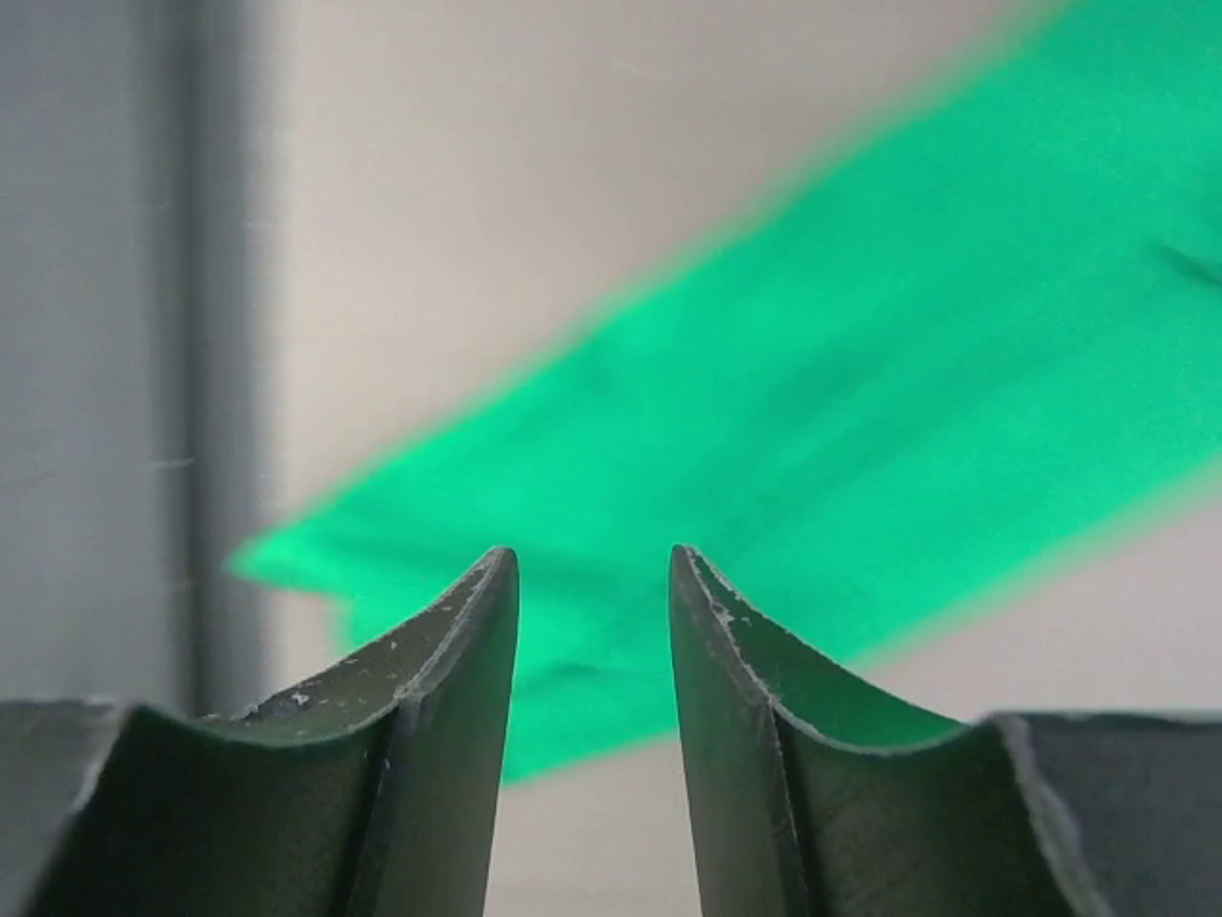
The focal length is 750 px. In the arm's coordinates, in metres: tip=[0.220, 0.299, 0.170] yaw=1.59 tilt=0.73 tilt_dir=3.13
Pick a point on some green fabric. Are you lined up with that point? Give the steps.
Green fabric: at (913, 381)
Where the gripper would land if lowered straight down: (587, 459)
Error right in the image: about 0.129 m
Error up in the image: about 0.033 m
Image right, in the arm's axes = (cos(yaw), sin(yaw)) = (cos(1.59), sin(1.59)) = (-0.019, 1.000)
Image up, in the arm's axes = (-sin(yaw), cos(yaw)) = (-1.000, -0.019)
Move = error right * image right + error up * image up = 0.129 * (-0.019, 1.000) + 0.033 * (-1.000, -0.019) = (-0.035, 0.128) m
New position = tip + move = (0.220, 0.299) + (-0.035, 0.128) = (0.185, 0.427) m
Distance to move = sqrt((-0.035)^2 + 0.128^2) = 0.133 m
Lined up (within 0.02 m)? 0.133 >= 0.02, so no
